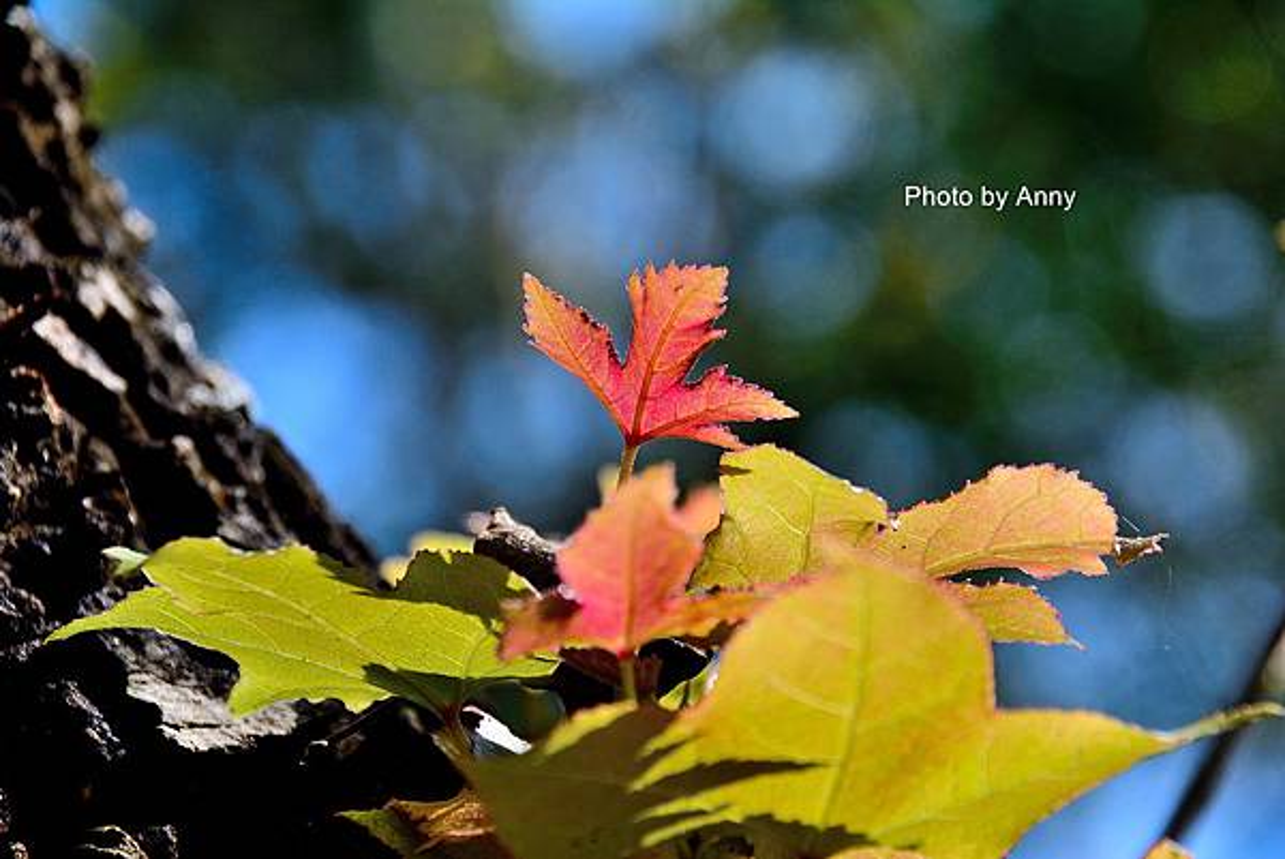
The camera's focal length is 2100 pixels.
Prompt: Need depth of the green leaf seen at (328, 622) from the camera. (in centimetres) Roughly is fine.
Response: 35

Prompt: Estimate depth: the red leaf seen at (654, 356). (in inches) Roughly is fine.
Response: 14

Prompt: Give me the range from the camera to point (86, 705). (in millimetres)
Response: 410

